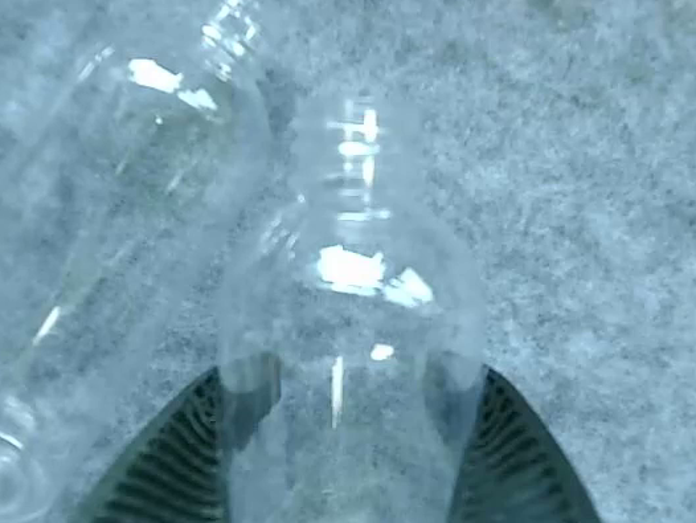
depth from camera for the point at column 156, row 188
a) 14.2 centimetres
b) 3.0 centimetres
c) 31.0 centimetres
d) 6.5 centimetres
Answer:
a
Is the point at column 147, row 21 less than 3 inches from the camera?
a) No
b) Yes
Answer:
a
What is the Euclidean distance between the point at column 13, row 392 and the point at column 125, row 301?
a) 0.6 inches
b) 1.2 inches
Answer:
b
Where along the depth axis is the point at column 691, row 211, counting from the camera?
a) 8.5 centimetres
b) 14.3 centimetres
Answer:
b
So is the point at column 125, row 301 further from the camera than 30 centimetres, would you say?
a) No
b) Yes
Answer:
a
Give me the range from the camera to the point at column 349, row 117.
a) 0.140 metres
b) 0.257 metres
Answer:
a
